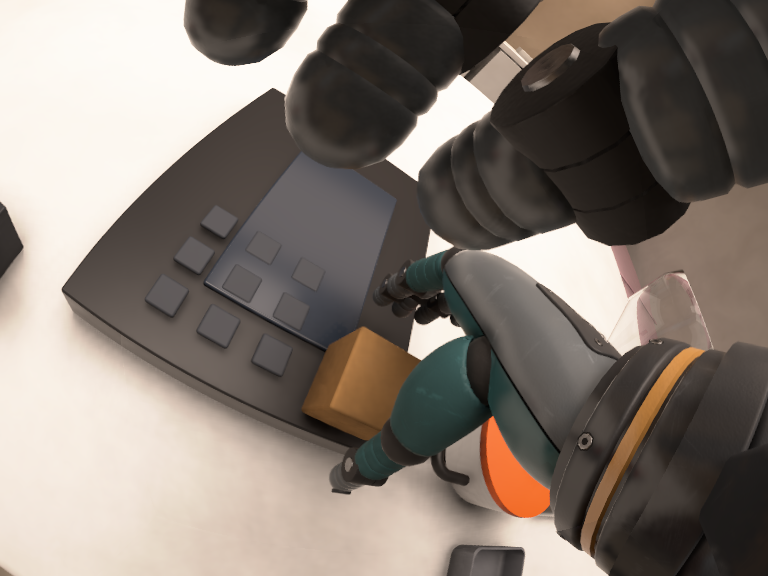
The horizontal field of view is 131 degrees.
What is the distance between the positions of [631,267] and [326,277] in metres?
2.62

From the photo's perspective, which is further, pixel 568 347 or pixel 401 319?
pixel 401 319

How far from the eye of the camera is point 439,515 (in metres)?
0.25

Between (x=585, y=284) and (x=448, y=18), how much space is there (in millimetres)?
839

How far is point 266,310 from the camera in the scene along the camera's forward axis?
20.9 cm

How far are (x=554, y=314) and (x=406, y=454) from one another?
0.07 m

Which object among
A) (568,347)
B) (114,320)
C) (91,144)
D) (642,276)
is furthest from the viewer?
(642,276)

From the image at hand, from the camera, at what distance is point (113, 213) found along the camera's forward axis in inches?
7.99

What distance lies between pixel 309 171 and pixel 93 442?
0.903ft

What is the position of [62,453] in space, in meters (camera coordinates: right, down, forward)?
(-0.196, 0.101, 0.120)

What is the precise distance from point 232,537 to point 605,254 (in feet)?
4.10

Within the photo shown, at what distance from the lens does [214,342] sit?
0.18 meters

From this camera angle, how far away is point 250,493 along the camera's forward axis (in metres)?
0.18

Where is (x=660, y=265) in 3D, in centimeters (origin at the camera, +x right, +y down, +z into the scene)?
(222.2, -18.1, 206.9)

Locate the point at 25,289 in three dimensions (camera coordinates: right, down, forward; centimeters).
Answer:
(-25.0, 0.1, 13.9)

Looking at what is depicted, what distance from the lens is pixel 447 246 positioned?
1.407 ft

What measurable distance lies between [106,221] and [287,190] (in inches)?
6.10

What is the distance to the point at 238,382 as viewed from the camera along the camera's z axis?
182mm

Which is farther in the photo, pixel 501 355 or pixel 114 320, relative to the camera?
pixel 114 320

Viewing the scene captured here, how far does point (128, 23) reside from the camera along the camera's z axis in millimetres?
282

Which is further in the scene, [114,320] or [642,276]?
[642,276]

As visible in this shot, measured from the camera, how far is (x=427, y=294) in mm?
211

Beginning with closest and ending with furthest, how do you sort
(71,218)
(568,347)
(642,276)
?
(568,347) → (71,218) → (642,276)
